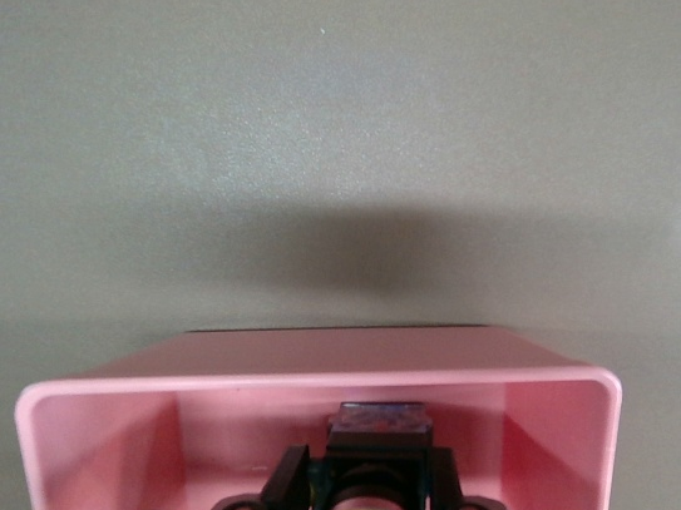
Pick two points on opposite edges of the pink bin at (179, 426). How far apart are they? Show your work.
True size ≈ 14.3 cm
Edge pixels: (23, 453), (617, 422)
Size in pixels = √((617 - 23)² + (453 - 422)²) = 595 px
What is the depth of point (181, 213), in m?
0.171
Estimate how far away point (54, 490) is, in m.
0.116
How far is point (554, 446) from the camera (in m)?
0.156
